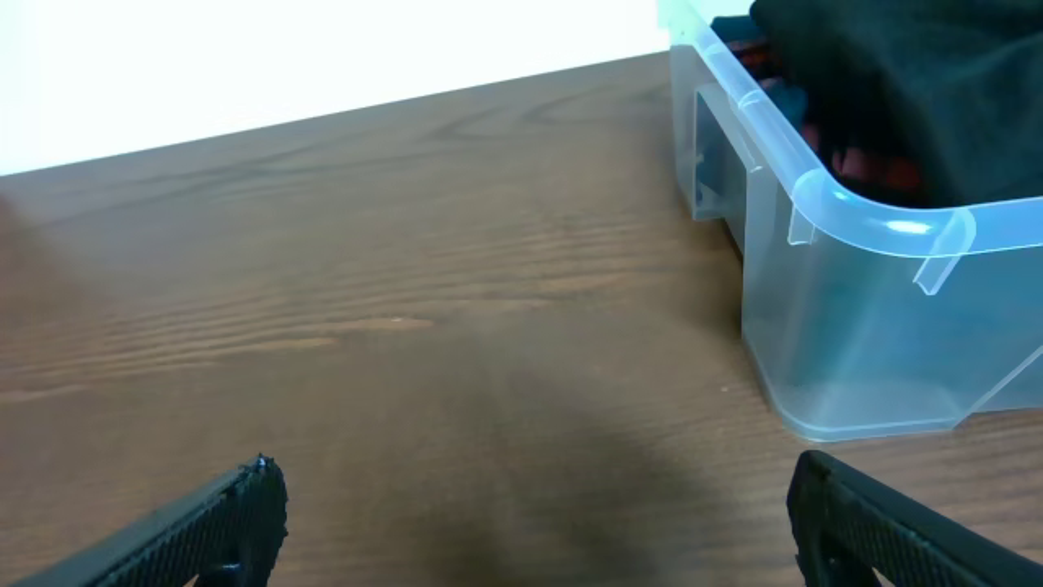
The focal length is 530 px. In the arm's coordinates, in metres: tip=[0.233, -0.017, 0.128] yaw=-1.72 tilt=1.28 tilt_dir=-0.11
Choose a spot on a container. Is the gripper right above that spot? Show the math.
Container: at (848, 212)
Where the gripper would land: below the image
Offset right in the image ≈ 0.090 m
Offset up in the image ≈ 0.076 m
Image right, in the arm's axes = (cos(yaw), sin(yaw)) = (cos(-1.72), sin(-1.72)) = (-0.149, -0.989)
Image up, in the arm's axes = (-sin(yaw), cos(yaw)) = (0.989, -0.149)
Move = offset right × image right + offset up × image up = 0.090 × (-0.149, -0.989) + 0.076 × (0.989, -0.149) = (0.062, -0.100) m
New position = tip + move = (0.233, -0.017) + (0.062, -0.100) = (0.295, -0.117) m
Length of the move = √(0.062² + (-0.100)²) = 0.118 m
Lined up (within 0.02 m)? 0.118 ≥ 0.02, so no
